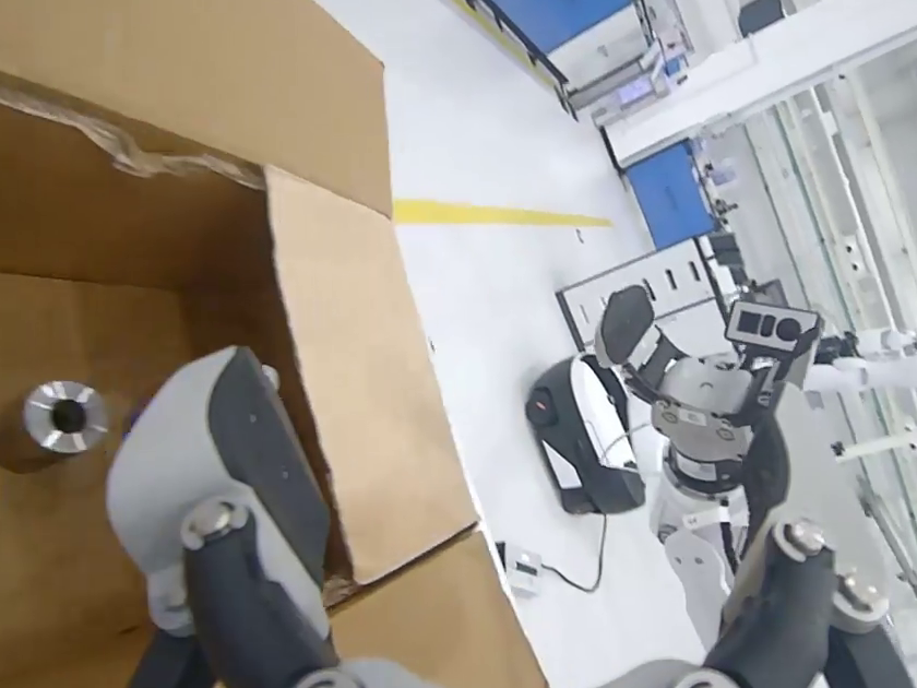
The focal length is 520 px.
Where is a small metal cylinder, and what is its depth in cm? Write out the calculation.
Pixel: (50, 424)
Edges: (65, 380), (65, 457)
Span in the image = 457 - 380 = 77 px
Physical span ~ 3.9 cm
Depth = focal length * physical span / span in the image = 520 * 3.9 / 77 = 26.3 cm
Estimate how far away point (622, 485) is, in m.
2.216
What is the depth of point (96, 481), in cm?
30.0
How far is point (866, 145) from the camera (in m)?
7.224
